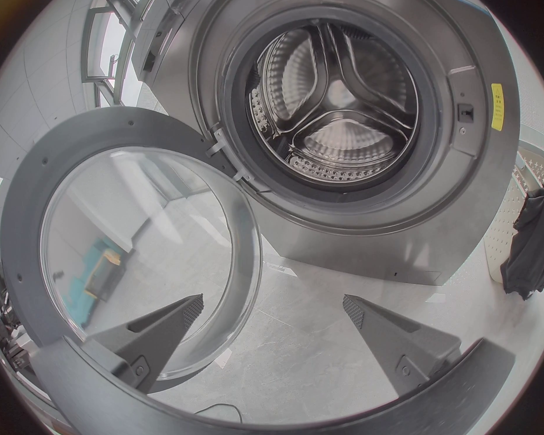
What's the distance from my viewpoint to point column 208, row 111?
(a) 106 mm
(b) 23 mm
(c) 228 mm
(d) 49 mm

(c) 228 mm

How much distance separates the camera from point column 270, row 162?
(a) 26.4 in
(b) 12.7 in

(b) 12.7 in

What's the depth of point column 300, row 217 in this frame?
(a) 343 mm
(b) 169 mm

(a) 343 mm

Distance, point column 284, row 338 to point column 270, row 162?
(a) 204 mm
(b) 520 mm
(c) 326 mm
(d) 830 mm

(b) 520 mm

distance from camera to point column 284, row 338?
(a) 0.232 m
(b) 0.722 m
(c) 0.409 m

(c) 0.409 m

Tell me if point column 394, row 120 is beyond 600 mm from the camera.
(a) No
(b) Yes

(a) No

